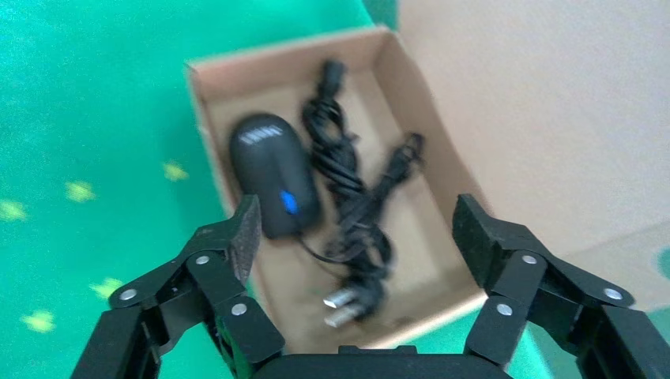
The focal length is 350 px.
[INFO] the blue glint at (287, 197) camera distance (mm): 284
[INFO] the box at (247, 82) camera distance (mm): 323
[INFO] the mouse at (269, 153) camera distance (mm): 284
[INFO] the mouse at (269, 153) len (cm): 11
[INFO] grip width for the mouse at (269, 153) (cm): 6
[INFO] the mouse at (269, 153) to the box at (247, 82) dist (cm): 9
